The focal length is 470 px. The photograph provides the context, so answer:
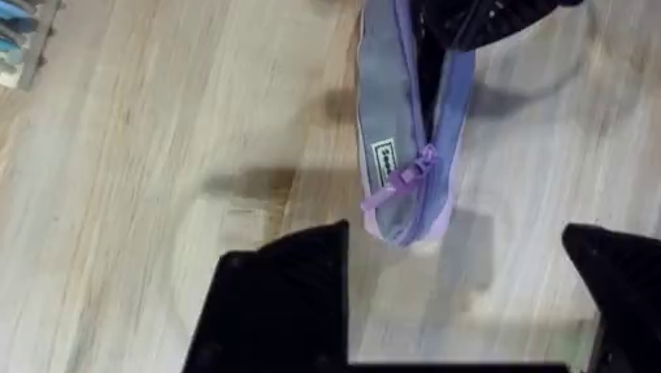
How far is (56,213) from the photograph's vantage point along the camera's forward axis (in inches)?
15.64

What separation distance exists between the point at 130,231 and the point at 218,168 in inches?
3.50

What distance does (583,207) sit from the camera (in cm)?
40.4

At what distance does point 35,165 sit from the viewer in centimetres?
39.9

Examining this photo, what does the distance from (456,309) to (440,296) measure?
0.057 feet

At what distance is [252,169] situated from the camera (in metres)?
0.402

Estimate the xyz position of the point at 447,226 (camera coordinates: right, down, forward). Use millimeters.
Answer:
(98, 34, 393)

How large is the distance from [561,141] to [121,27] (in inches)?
15.28

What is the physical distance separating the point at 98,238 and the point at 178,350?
0.113 meters

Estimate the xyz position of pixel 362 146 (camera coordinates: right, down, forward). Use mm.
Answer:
(25, -31, 360)

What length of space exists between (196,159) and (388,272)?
188 millimetres

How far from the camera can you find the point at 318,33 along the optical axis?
0.409m

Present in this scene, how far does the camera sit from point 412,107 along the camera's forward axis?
31.3cm

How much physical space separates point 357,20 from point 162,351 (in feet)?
1.057

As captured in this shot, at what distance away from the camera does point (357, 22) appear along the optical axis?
0.410 m

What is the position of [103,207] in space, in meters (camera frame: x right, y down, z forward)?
(-0.187, 0.017, 0.398)

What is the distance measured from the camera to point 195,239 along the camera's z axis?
39.8 cm

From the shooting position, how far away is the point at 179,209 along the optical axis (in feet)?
1.309
